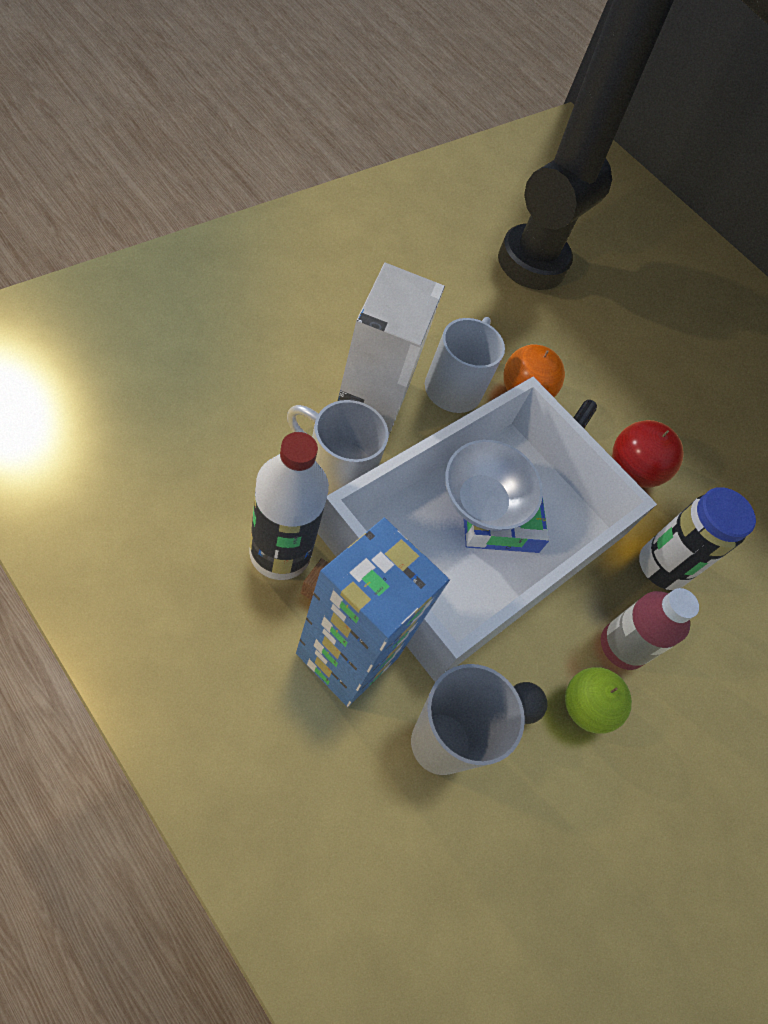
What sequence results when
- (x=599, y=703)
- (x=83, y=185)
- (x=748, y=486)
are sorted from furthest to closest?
(x=83, y=185), (x=748, y=486), (x=599, y=703)

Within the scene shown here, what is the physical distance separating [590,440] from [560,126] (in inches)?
27.82

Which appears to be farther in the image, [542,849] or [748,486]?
[748,486]

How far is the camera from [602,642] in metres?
0.803

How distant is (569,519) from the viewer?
34.37 inches

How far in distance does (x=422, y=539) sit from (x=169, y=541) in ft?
0.869

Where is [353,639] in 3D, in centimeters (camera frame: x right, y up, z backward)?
(-2.4, -10.2, -60.4)

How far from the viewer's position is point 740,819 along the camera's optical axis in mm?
742

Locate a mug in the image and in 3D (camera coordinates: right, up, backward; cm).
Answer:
(459, 377), at (8.6, 15.4, -86.6)

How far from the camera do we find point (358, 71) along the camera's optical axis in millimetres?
2679

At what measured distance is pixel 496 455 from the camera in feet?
2.710

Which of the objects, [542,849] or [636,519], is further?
[636,519]

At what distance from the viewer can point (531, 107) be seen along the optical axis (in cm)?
278.4

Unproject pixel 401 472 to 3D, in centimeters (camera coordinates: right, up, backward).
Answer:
(1.8, 4.2, -79.7)

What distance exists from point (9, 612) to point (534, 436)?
116.6 centimetres

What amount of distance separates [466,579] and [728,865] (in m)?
0.367

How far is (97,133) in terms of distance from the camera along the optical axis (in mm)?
2262

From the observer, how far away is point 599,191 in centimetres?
95.4
